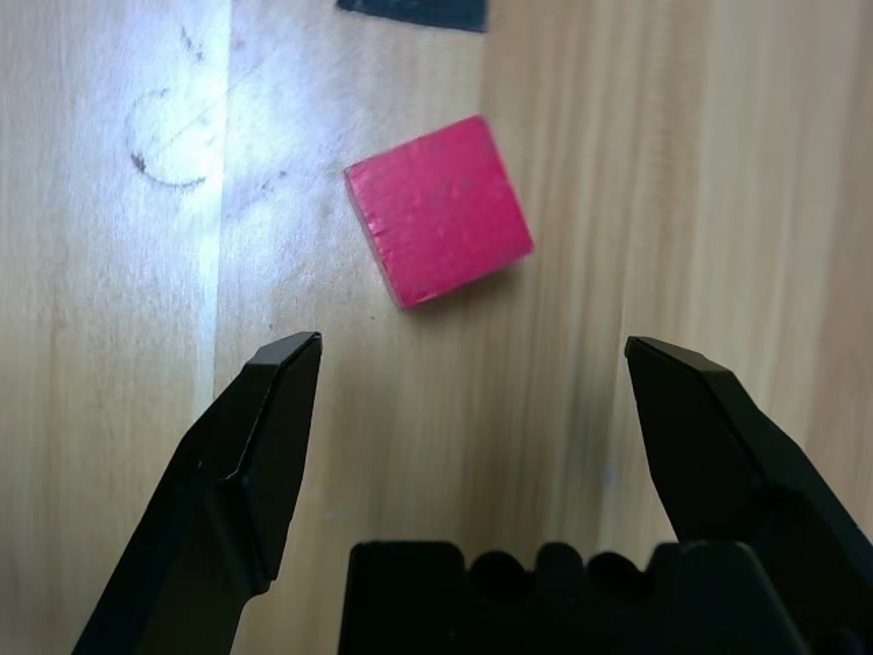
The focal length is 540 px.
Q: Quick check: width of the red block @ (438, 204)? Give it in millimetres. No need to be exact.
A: The red block @ (438, 204) is approximately 39 mm in width.
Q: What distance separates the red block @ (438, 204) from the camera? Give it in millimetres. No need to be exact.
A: The distance between the lens and the red block @ (438, 204) is 140 mm.
